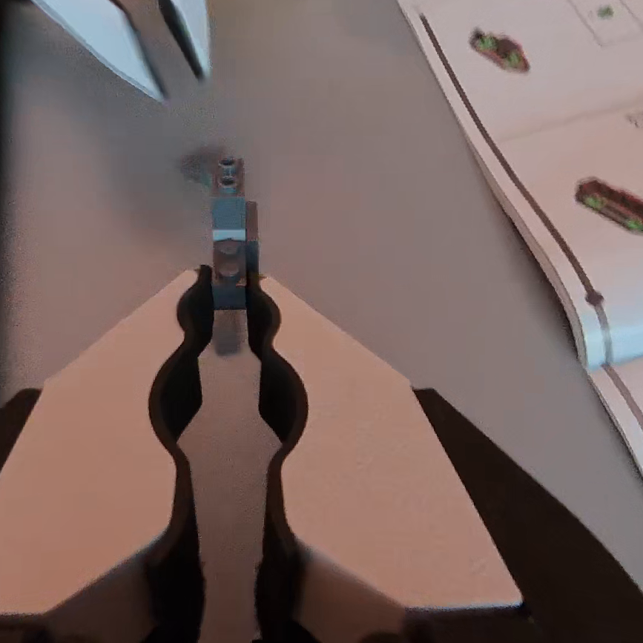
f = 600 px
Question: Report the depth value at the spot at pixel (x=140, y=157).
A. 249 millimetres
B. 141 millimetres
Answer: A

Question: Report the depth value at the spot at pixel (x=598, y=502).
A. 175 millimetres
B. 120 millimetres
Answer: A

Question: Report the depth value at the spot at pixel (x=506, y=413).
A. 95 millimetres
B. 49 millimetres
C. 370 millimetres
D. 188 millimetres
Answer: D

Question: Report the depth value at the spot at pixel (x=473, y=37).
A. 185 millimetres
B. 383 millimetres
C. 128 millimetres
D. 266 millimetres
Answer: D

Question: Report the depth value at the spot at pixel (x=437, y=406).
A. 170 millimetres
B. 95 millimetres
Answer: B

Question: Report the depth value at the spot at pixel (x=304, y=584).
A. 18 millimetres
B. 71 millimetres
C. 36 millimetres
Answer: B

